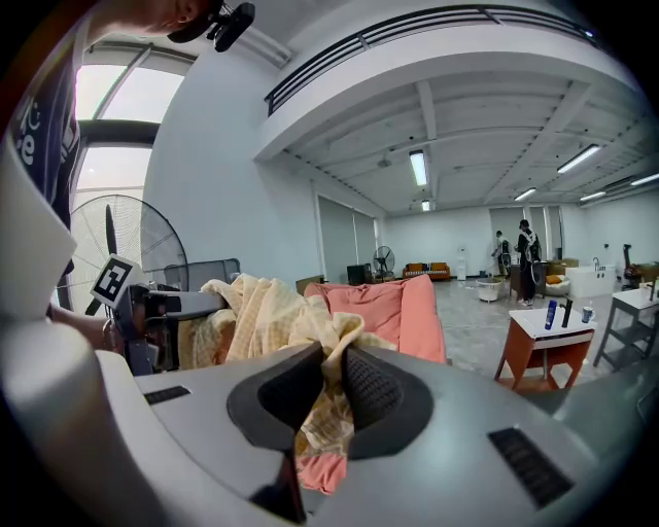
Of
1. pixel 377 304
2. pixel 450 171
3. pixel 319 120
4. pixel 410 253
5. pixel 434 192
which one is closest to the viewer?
pixel 377 304

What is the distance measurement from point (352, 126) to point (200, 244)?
2.175 m

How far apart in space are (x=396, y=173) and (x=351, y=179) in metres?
0.959

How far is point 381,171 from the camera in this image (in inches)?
107.93

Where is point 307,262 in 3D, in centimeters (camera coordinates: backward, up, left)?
(-243.9, 1.3, 39.4)

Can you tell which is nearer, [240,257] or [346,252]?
[240,257]

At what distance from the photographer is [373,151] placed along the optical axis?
2.115 m

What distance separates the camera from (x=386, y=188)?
141.61 inches

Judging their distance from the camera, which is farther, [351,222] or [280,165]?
[351,222]

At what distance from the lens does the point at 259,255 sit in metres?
1.747

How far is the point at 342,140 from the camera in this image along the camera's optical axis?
6.010 feet

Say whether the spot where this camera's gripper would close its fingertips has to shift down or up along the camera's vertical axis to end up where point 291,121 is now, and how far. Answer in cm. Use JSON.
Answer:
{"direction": "up", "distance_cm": 147.4}

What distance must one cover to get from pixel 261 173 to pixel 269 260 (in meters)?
1.143

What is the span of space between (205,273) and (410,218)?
5.679 m

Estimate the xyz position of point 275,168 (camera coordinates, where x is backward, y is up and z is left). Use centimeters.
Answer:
(-192.4, 135.2, 80.2)

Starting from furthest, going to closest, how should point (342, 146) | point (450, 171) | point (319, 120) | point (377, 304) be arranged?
point (450, 171) > point (342, 146) > point (319, 120) > point (377, 304)

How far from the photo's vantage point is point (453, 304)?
2.857 meters

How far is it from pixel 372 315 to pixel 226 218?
5.402 ft

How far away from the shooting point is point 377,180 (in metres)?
3.149

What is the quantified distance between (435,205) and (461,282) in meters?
2.663

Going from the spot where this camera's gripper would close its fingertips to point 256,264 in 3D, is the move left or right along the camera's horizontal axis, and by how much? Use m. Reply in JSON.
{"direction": "left", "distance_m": 0.872}

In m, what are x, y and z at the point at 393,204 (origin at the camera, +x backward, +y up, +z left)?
(-4.819, 1.995, -2.060)

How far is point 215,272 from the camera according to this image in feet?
3.947

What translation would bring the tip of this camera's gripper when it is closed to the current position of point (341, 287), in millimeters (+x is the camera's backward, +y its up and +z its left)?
(-708, -73, -55)

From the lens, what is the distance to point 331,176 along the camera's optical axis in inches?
112.52

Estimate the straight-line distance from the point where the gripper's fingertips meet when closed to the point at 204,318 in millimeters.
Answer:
152

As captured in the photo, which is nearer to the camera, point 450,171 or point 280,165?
point 280,165
